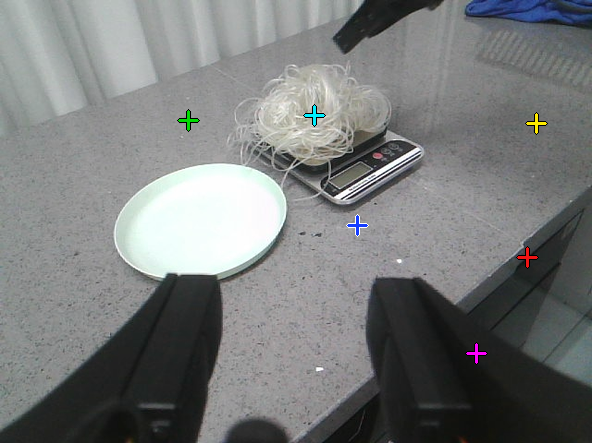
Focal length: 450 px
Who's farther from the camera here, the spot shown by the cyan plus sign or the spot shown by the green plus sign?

The spot shown by the green plus sign.

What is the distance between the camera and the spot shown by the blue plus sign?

Approx. 48.8 centimeters.

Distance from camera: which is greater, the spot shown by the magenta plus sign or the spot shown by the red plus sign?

The spot shown by the red plus sign.

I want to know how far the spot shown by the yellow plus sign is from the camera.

Approx. 61.8 centimeters.

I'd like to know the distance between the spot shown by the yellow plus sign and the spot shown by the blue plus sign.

Approx. 31.7 centimeters.

